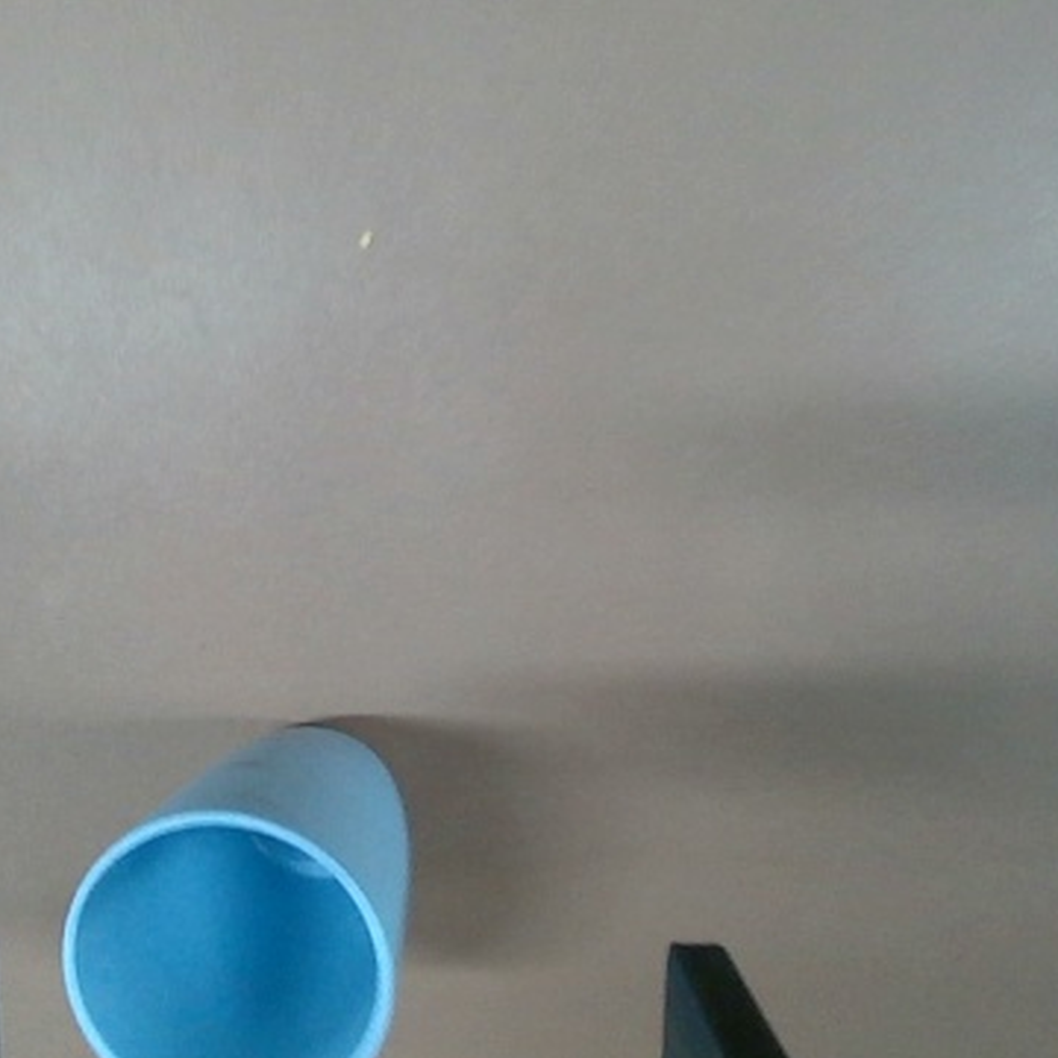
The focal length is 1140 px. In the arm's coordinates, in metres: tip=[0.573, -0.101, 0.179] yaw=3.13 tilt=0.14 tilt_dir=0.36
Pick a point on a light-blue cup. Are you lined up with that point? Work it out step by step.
Light-blue cup: at (236, 959)
Spot straight below the gripper: (449, 691)
Gap right in the image ≈ -0.058 m
Gap up in the image ≈ -0.070 m
Image right, in the arm's axes = (cos(yaw), sin(yaw)) = (cos(3.13), sin(3.13)) = (-1.000, 0.012)
Image up, in the arm's axes = (-sin(yaw), cos(yaw)) = (-0.012, -1.000)
Move = gap right * image right + gap up * image up = -0.058 * (-1.000, 0.012) + (-0.070) * (-0.012, -1.000) = (0.059, 0.069) m
New position = tip + move = (0.573, -0.101) + (0.059, 0.069) = (0.632, -0.032) m
Distance to move = sqrt(0.059^2 + 0.069^2) = 0.091 m
Lined up (within 0.02 m)? 0.091 >= 0.02, so no
